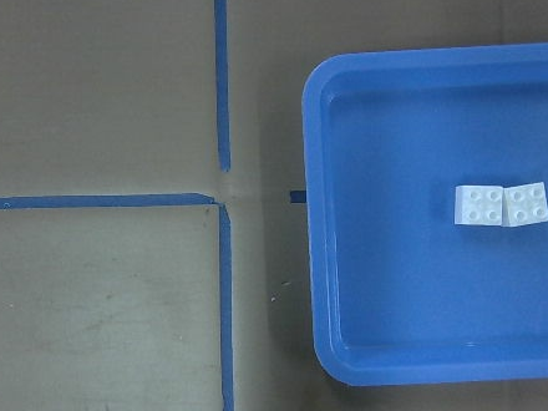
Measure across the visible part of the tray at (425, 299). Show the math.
Actual size ~ 26.6 cm
Edges: (469, 47), (486, 379)
Apparent size = sqrt((486 - 469)**2 + (379 - 47)**2) = 332 px
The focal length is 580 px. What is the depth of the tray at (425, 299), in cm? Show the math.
Depth = focal length * actual size / apparent size = 580 * 26.6 / 332 = 46.5 cm
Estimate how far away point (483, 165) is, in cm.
48.7
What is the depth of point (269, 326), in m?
0.497
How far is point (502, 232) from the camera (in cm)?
48.8
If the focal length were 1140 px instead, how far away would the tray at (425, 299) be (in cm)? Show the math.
Depth = focal length * actual size / apparent size = 1140 * 26.6 / 332 = 91.3 cm
